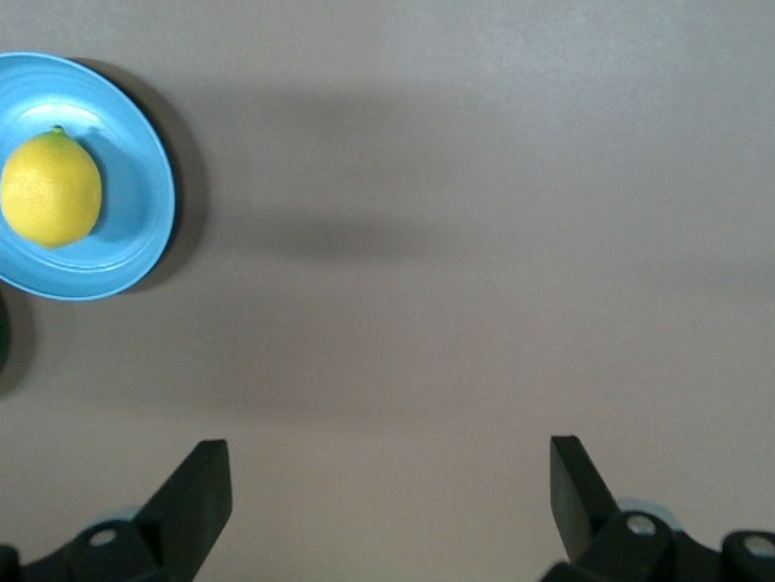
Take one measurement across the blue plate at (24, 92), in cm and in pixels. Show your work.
Actual size ≈ 19.3 cm
Edge pixels: (73, 62), (73, 299)
Size in the image = 299 - 62 = 237 px
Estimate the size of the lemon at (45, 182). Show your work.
Actual size ≈ 7.8 cm
Edge pixels: (25, 142), (75, 240)
Size in the image = √((75 - 25)² + (240 - 142)²) = 110 px
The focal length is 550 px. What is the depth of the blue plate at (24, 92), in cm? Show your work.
Distance = focal length × actual size / size in the image = 550 × 19.3 / 237 = 44.8 cm
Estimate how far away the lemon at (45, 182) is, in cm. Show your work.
Distance = focal length × actual size / size in the image = 550 × 7.8 / 110 = 39.0 cm
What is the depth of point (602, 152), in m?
0.427
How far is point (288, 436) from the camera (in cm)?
51.6
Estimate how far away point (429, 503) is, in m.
0.533
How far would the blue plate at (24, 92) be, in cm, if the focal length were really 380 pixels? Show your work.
Distance = focal length × actual size / size in the image = 380 × 19.3 / 237 = 30.9 cm
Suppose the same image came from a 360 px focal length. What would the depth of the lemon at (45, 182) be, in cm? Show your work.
Distance = focal length × actual size / size in the image = 360 × 7.8 / 110 = 25.5 cm
